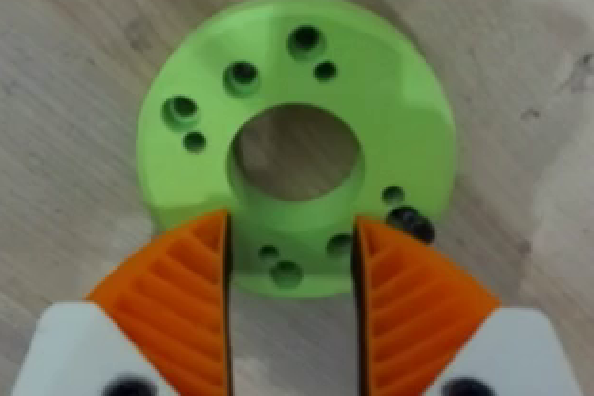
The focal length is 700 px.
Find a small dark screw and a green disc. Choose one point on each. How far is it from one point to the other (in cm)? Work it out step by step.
Small dark screw: pixel (407, 220), depth ~ 19.4 cm
Green disc: pixel (297, 48), depth ~ 19.3 cm
Offset across the image ~ 5.7 cm
Depth offset = 19.4 - 19.3 = 0.1 cm
Distance = sqrt(offset across the image**2 + depth offset**2) = sqrt(5.7**2 + 0.1**2) = 5.7 cm
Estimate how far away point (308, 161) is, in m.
0.207
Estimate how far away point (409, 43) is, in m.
0.194
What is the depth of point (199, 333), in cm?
15.3
